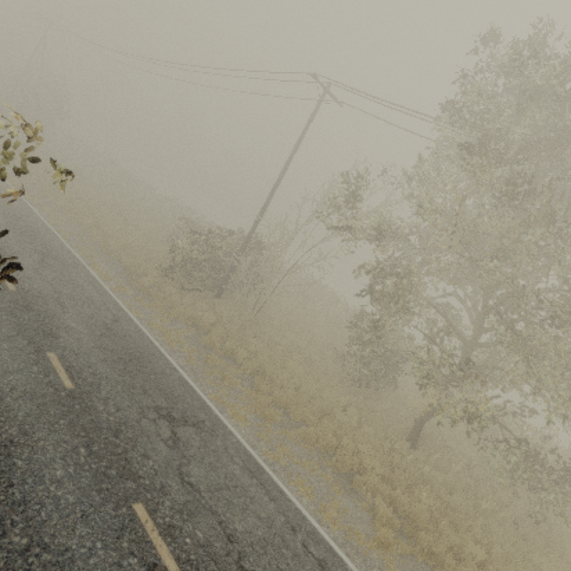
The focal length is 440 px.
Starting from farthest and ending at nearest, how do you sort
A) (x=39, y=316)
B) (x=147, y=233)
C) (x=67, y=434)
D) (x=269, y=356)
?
(x=147, y=233) > (x=269, y=356) > (x=39, y=316) > (x=67, y=434)

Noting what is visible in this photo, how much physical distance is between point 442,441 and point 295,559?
11.3 metres

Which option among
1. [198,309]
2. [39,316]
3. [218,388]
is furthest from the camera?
[198,309]

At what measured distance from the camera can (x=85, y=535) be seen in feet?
24.8

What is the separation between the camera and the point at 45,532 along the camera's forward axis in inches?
289

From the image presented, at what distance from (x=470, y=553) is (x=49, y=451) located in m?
10.2

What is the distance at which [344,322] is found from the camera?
29.6m

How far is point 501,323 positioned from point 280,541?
9724mm

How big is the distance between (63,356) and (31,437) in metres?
3.15

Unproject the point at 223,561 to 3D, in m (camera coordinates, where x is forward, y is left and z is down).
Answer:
(8.20, 0.98, 4.59)

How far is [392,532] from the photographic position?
37.7 ft

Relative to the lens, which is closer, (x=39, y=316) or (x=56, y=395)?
(x=56, y=395)

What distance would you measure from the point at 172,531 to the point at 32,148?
6910mm

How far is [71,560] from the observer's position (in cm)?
712

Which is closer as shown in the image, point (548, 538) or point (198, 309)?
point (548, 538)

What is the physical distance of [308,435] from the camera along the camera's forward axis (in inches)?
546

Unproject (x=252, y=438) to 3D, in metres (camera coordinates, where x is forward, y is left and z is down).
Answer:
(12.63, 0.80, 4.04)

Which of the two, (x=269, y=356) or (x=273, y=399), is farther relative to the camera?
(x=269, y=356)

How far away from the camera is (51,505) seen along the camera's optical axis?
7817 millimetres

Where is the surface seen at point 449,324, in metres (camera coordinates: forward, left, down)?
(15.69, -5.92, 1.37)

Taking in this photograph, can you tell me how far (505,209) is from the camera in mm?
11241
